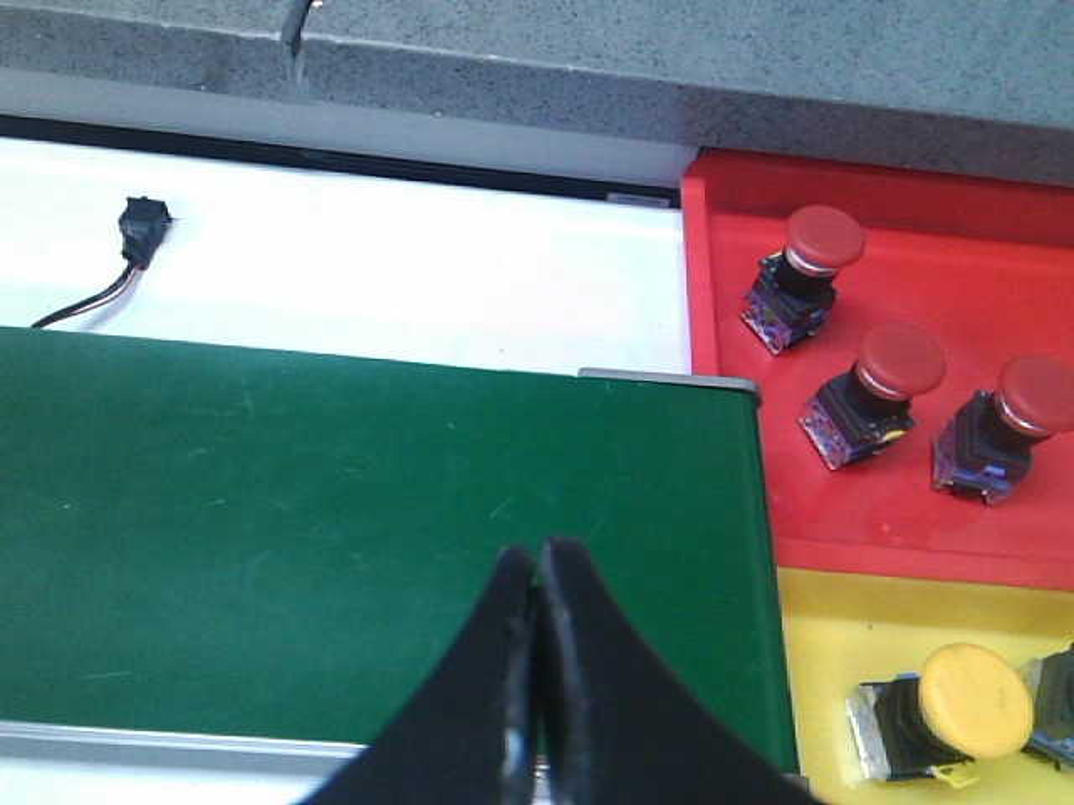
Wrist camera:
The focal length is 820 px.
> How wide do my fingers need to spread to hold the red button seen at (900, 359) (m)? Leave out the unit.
0.035
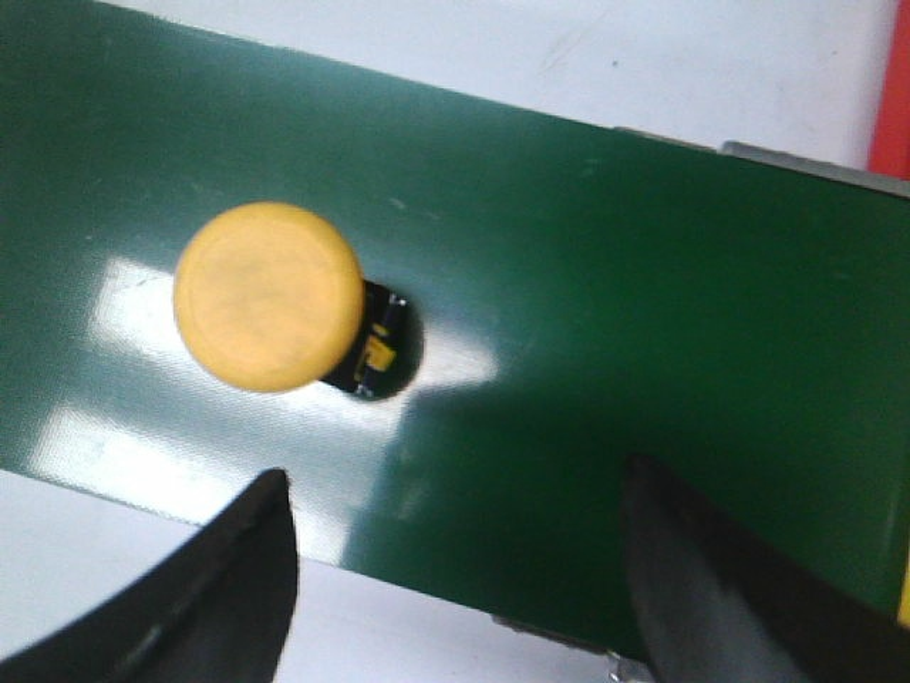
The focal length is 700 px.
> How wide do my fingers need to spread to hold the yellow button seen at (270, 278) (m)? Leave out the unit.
0.035
